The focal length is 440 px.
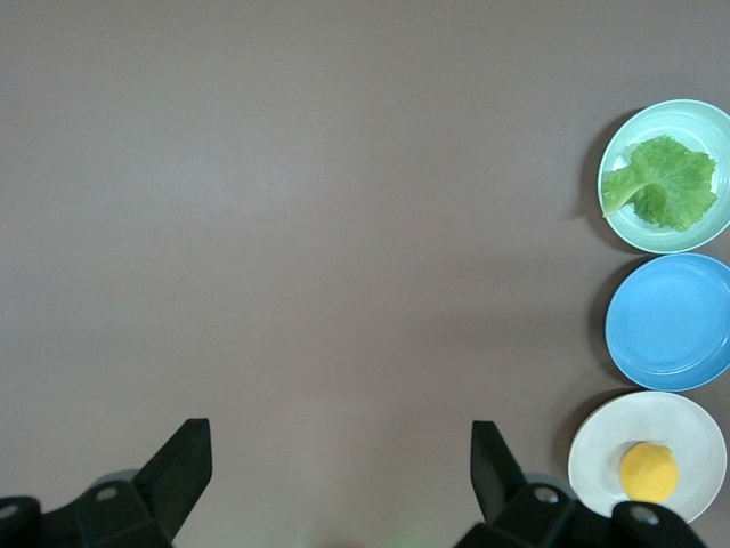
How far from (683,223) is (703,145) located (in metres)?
0.108

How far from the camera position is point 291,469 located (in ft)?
2.223

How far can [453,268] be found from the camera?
626 millimetres

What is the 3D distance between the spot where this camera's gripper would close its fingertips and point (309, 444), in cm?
54.7

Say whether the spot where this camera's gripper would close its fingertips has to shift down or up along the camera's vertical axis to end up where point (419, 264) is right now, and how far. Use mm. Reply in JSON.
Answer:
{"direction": "up", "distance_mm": 83}

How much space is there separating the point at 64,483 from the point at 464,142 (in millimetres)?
794

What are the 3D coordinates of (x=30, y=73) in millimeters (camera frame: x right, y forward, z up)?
(-457, 594, 277)

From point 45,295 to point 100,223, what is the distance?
5.50 inches

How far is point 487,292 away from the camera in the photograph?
63.1 cm

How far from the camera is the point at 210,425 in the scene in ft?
2.192

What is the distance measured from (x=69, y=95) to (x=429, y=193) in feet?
1.673

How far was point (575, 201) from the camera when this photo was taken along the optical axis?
610mm

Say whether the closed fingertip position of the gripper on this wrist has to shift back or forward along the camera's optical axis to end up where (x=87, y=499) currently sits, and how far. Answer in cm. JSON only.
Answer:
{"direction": "back", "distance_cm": 6.0}

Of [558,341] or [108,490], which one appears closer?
[108,490]

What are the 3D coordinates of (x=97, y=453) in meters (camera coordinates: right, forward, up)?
(-0.419, 0.678, -0.270)

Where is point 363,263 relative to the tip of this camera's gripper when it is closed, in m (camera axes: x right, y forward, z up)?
(0.003, 0.462, 0.085)

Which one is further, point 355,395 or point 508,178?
point 355,395

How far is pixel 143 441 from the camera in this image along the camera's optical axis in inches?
26.52

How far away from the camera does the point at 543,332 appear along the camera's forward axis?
0.639m

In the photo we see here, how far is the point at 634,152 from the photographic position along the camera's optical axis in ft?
1.925

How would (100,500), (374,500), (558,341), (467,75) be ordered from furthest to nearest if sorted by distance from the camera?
(374,500), (558,341), (467,75), (100,500)

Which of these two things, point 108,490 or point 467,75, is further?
point 467,75

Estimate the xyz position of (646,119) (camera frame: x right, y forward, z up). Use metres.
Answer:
(0.365, 0.576, 0.210)

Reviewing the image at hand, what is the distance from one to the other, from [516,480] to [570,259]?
0.570 metres

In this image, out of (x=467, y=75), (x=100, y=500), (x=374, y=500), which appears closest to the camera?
(x=100, y=500)

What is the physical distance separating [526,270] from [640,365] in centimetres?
22.0

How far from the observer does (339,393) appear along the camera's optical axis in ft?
2.157
